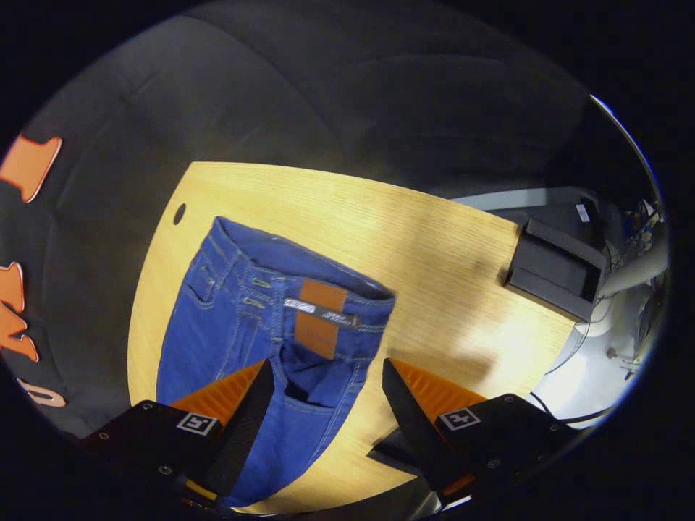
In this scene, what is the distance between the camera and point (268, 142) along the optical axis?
1.893 feet

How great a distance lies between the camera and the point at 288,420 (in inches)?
6.24

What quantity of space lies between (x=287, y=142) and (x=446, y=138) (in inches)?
18.99

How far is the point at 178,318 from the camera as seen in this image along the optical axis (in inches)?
11.71

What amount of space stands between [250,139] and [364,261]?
0.603 m

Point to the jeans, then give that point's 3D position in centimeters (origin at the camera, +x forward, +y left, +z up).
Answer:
(260, 325), at (19.3, 7.8, -6.8)

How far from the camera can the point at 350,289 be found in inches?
7.51

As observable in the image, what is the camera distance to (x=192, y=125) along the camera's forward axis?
419 millimetres

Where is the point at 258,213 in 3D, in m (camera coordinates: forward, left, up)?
(0.276, 0.112, 0.070)

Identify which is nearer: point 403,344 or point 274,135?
point 403,344

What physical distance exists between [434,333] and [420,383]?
0.058 metres

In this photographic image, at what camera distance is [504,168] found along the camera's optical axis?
60.6 centimetres

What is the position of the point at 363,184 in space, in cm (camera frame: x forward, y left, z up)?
(21.8, -1.7, 8.4)

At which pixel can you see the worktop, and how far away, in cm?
(434, 246), 17.3 cm

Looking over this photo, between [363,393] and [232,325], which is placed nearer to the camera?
[363,393]

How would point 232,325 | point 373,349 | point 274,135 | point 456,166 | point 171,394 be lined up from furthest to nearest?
point 456,166 → point 274,135 → point 171,394 → point 232,325 → point 373,349

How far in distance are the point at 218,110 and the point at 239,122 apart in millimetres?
77

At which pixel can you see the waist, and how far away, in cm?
[318, 289], 16.9 cm

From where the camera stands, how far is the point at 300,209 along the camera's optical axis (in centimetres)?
24.4

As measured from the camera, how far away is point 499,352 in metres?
0.129
